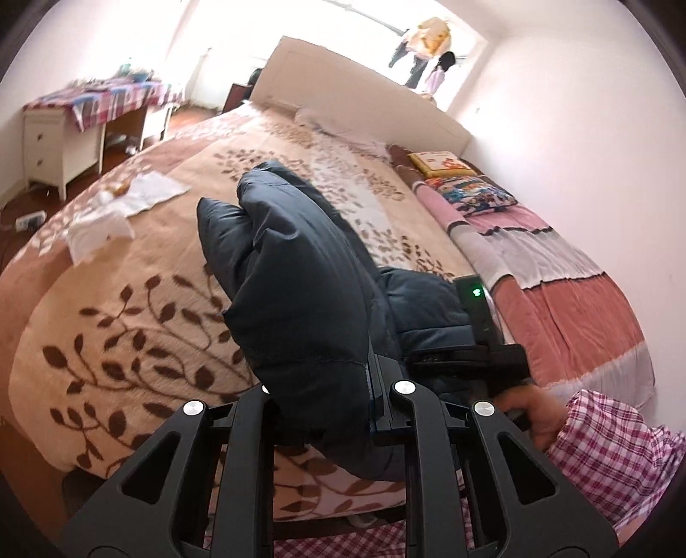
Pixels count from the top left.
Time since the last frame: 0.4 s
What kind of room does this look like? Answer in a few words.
A bedroom

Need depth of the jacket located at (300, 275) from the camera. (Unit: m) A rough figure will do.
About 0.08 m.

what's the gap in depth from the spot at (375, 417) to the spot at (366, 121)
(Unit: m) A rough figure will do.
By about 1.63 m.

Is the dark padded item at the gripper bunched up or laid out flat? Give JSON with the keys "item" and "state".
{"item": "dark padded item", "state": "bunched up"}

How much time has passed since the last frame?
It has been 0.4 seconds since the last frame.

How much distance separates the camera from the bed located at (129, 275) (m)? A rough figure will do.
0.24 m.

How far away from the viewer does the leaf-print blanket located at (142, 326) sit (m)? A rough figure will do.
Approximately 0.21 m.

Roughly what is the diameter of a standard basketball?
About 24 cm

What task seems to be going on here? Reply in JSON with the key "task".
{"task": "handling a dark padded garment over a bed with a gripper"}

